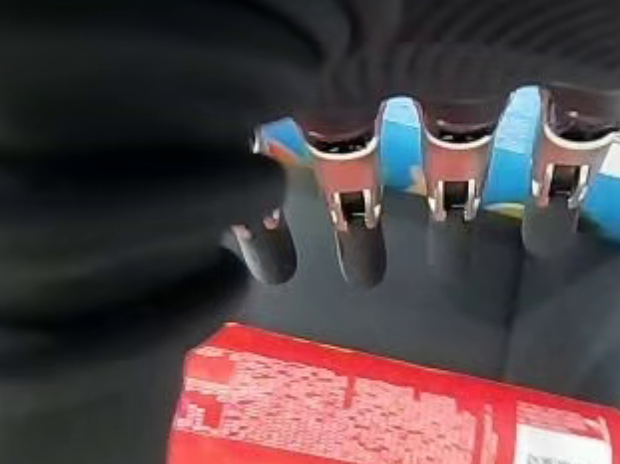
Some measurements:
Point (0,403): less than 10 cm from camera? -> Yes.
how far away is point (439,463) from the camera in this shot
(Unit: cm) Tell me briefly. -> Point (439,463) sits 17.6 cm from the camera.
how far away is point (451,341) from the camera in this shot
(Unit: cm) Tell me briefly. -> Looking through the camera, point (451,341) is about 38.2 cm away.
Is point (252,383) in excess of 40 cm from the lens? -> No.
Say the depth of point (345,212). (Unit: cm) Tell me briefly. -> Seen from the camera, point (345,212) lies at a depth of 15.8 cm.
Estimate how far point (68,128) lies from point (252,383) in the physical scene. (Unit: cm) Tell me briefly. -> The direct distance between point (252,383) and point (68,128) works out to 14.4 cm.
